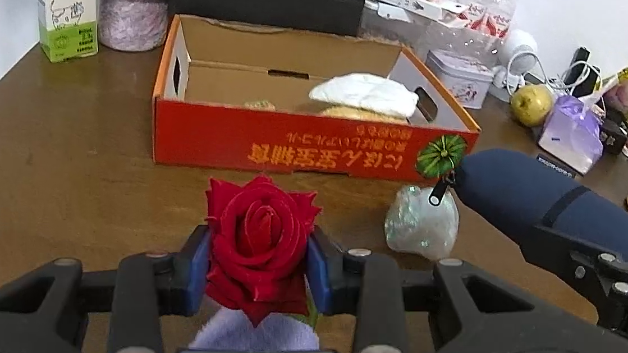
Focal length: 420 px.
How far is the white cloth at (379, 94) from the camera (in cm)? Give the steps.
Physical span ~ 10.6 cm
Edge pixels: (322, 83), (417, 102)
Span in pixels = sqrt((417 - 322)**2 + (102 - 83)**2) = 97 px
Depth = focal length * physical span / span in pixels = 420 * 10.6 / 97 = 45.9 cm
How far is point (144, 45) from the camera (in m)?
0.58
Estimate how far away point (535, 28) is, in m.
0.67
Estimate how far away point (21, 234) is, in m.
0.28
